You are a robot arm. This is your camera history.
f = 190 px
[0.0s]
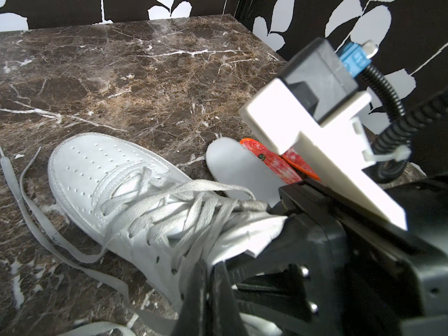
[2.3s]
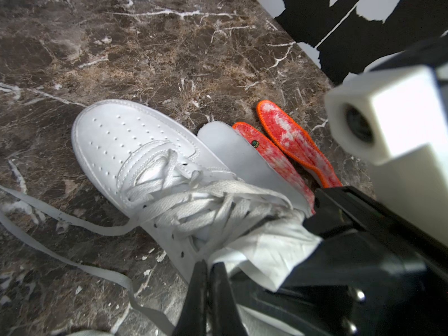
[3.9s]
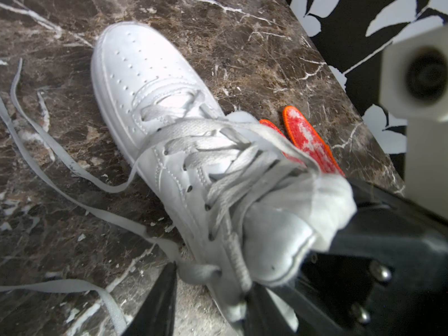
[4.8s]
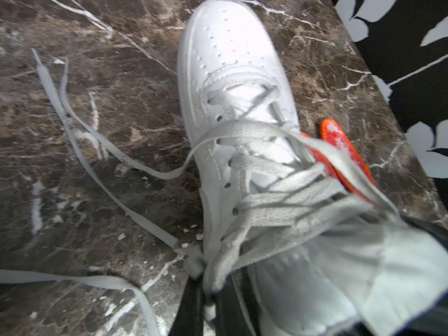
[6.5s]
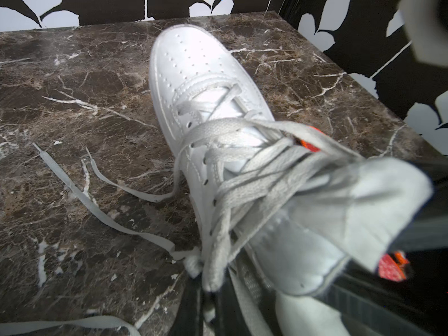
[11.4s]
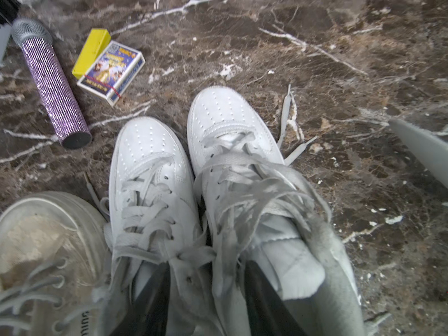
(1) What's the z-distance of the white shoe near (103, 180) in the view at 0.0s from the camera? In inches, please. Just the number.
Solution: 5.6
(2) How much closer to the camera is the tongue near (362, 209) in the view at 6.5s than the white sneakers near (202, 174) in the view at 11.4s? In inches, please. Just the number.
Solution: 3.3
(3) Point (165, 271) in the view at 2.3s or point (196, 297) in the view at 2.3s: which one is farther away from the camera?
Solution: point (165, 271) in the view at 2.3s
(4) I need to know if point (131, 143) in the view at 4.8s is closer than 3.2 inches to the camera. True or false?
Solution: false
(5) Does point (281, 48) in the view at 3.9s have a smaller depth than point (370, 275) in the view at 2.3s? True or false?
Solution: false
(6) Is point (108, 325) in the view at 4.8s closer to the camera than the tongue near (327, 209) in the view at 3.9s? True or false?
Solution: false
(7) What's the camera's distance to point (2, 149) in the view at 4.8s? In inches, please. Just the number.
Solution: 5.4
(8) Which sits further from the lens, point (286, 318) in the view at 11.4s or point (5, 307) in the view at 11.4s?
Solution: point (5, 307) in the view at 11.4s
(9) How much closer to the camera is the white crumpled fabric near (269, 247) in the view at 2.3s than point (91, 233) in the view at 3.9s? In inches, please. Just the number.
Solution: 2.4
